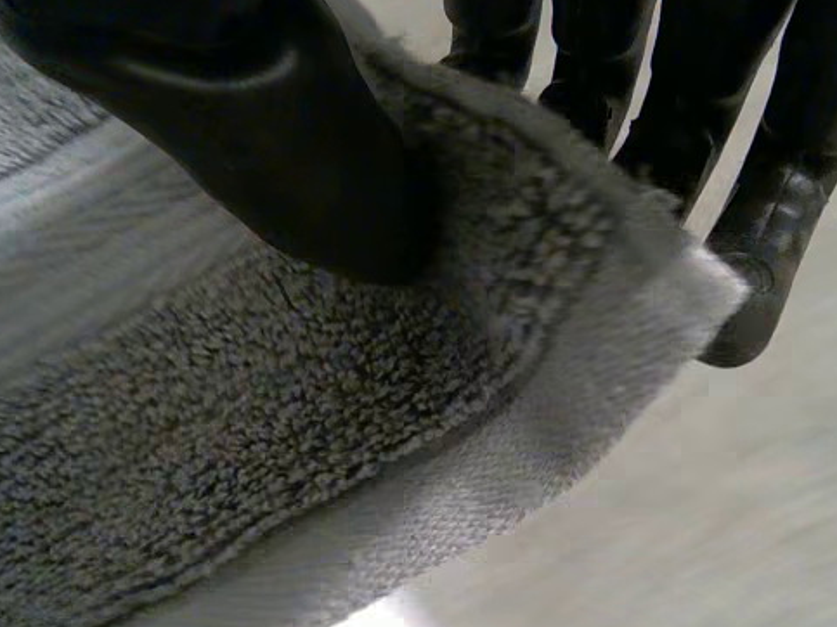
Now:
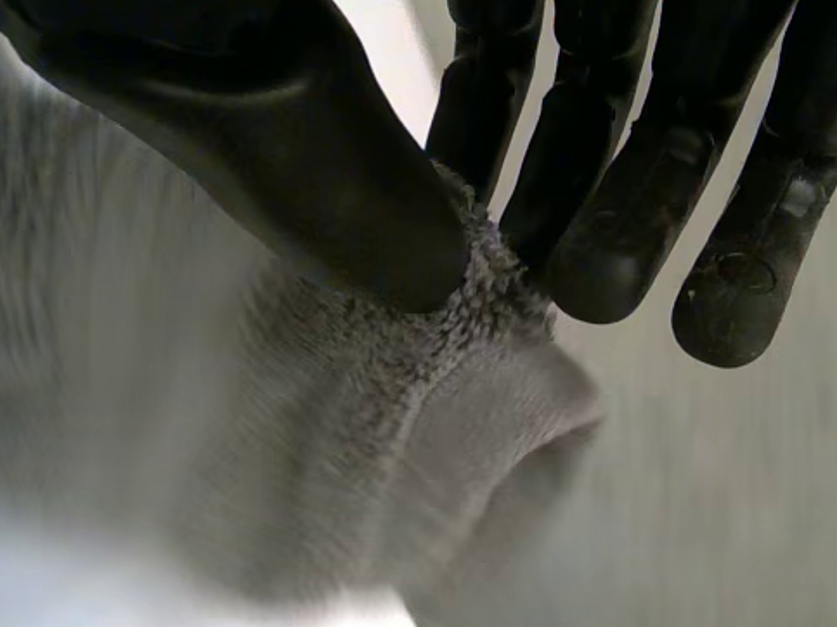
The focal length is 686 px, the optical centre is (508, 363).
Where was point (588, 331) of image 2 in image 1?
out of view
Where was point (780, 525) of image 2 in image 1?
out of view
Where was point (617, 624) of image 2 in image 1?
out of view
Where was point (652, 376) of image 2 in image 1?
out of view
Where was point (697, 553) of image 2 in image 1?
out of view
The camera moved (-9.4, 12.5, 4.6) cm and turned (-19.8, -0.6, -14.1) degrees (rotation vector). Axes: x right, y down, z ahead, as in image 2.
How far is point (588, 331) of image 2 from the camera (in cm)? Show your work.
Match in image 1: out of view, so can't triangulate
Depth ~ 65.1 cm
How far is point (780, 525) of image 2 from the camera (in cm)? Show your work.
Match in image 1: out of view, so can't triangulate
Depth ~ 65.9 cm
